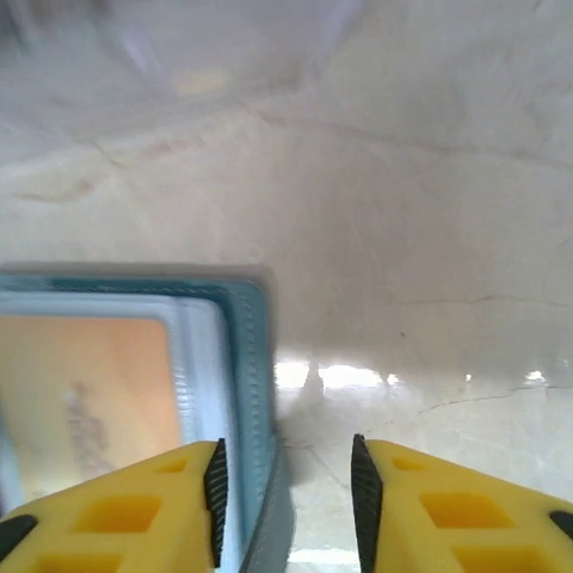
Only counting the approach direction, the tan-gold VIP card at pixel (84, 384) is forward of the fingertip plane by 0.033 metres.
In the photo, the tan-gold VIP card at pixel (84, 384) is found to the left of the gripper.
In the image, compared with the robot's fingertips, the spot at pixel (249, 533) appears lower.
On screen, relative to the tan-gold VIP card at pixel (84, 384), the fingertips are lower.
